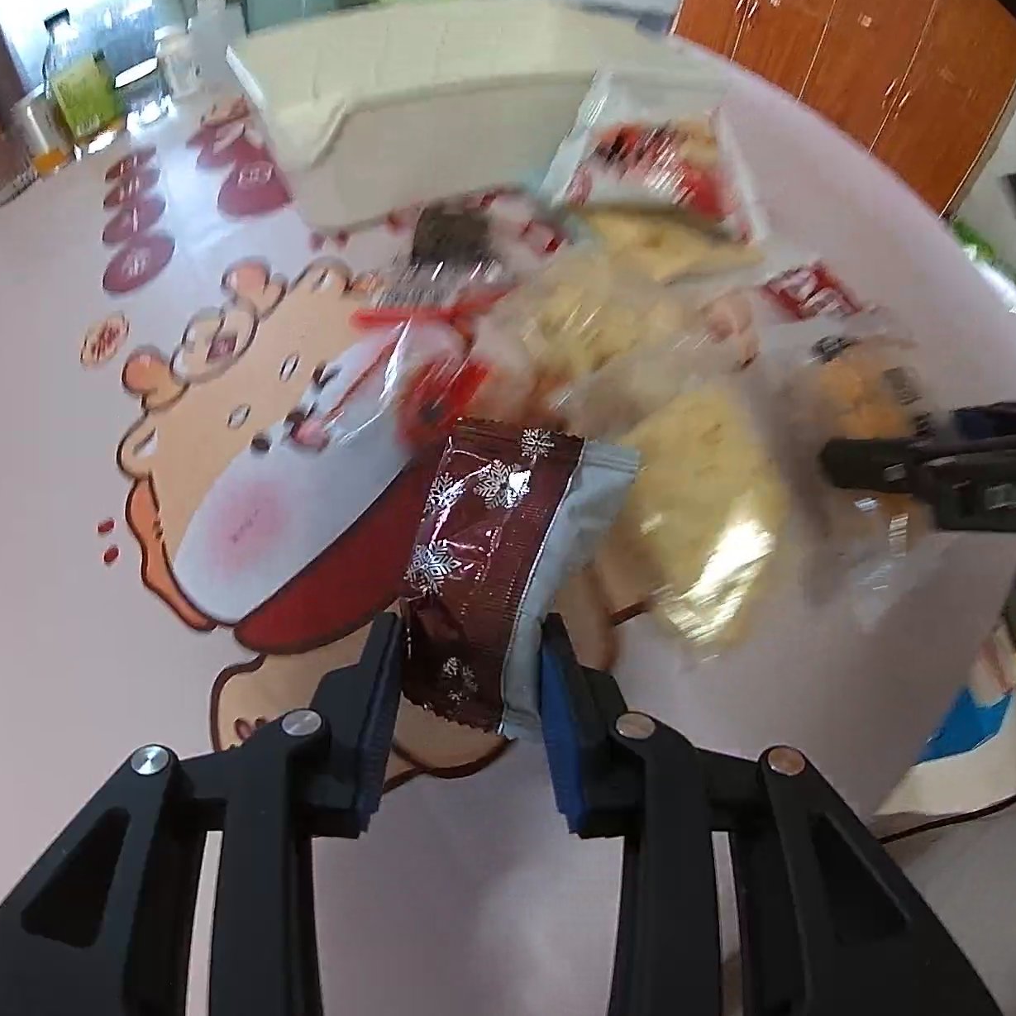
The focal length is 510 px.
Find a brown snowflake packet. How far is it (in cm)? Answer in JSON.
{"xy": [520, 506], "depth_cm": 11.6}
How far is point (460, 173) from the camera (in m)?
0.247
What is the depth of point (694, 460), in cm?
15.1
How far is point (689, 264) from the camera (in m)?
0.221
